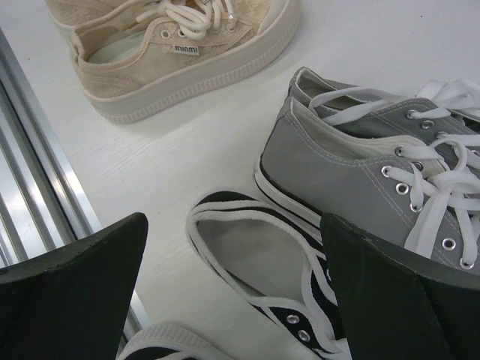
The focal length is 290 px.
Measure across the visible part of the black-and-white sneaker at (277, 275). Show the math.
Physical size ~ 6.3 cm
Endpoints: (254, 306), (308, 234)
Size in pixels = sqrt((308 - 254)**2 + (306 - 234)**2) = 90 px
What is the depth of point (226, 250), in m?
0.277
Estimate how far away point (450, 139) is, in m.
0.208
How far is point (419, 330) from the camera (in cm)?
7.1
